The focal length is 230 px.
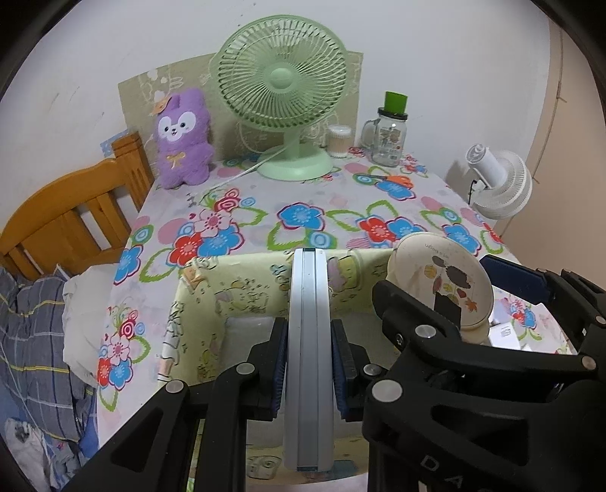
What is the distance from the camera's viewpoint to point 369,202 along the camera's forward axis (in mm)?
403

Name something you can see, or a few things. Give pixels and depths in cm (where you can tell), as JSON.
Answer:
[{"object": "white fan", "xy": [500, 182]}, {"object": "yellow fabric box", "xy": [212, 288], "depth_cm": 19.8}, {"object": "purple plush toy", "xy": [184, 140], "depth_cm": 38.0}, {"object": "glass jar", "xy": [388, 140]}, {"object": "green fan", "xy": [282, 68], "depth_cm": 24.6}]

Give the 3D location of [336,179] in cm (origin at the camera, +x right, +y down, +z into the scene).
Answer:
(6.3, -17.4, 45.4)

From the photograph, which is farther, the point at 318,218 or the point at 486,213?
the point at 486,213

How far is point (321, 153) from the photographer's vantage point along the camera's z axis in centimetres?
49.5

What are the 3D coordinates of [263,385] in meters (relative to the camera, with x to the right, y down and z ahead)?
(-0.014, 0.041, 0.070)

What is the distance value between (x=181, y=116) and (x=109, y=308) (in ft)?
1.287

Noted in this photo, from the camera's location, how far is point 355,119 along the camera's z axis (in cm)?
53.9

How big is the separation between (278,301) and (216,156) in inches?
18.96

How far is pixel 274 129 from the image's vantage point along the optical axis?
357mm

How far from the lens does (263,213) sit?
14.82 inches

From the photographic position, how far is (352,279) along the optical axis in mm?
202

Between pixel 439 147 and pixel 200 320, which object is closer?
pixel 200 320

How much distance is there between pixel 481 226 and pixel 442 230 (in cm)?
12.8

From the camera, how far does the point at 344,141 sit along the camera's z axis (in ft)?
1.666

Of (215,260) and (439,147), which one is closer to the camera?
(215,260)

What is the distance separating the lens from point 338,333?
0.326ft

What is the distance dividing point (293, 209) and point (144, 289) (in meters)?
0.268
